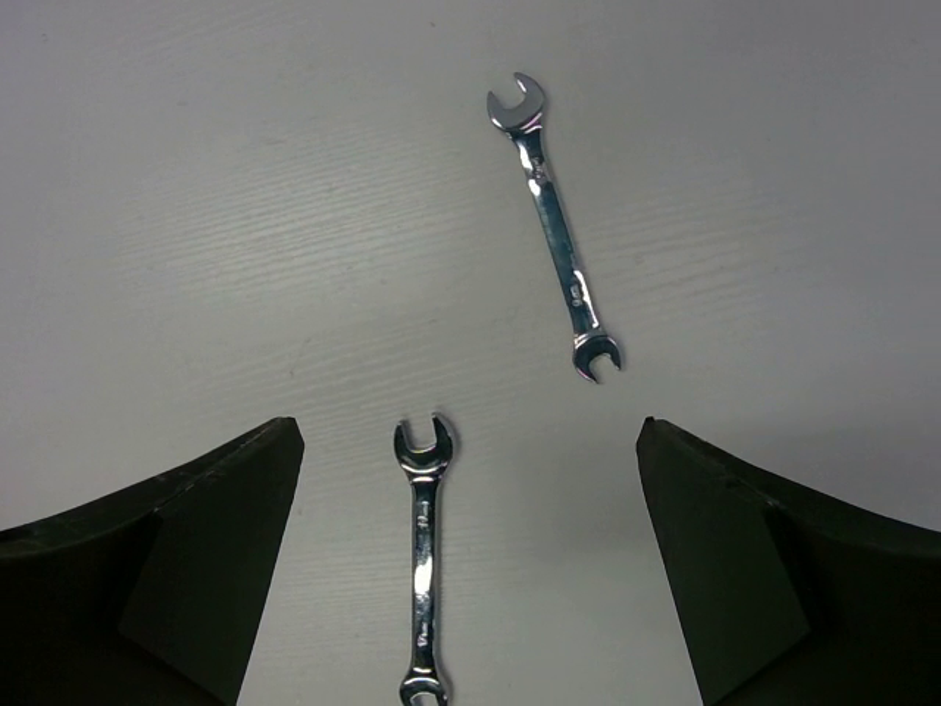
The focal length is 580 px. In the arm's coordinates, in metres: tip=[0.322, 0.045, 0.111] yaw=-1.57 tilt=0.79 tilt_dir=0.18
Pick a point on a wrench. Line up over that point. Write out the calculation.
Wrench: at (521, 121)
Spot straight below the gripper: (513, 377)
Offset right in the image ≈ 0.004 m
Offset up in the image ≈ 0.111 m
Image right, in the arm's axes = (cos(yaw), sin(yaw)) = (cos(-1.57), sin(-1.57)) = (0.001, -1.000)
Image up, in the arm's axes = (-sin(yaw), cos(yaw)) = (1.000, 0.001)
Move = offset right × image right + offset up × image up = 0.004 × (0.001, -1.000) + 0.111 × (1.000, 0.001) = (0.111, -0.004) m
Goal = tip + move = (0.322, 0.045) + (0.111, -0.004) = (0.433, 0.041) m
Length of the move = √(0.111² + (-0.004)²) = 0.111 m
Lined up before the move (within 0.02 m)? 0.111 ≥ 0.02, so no
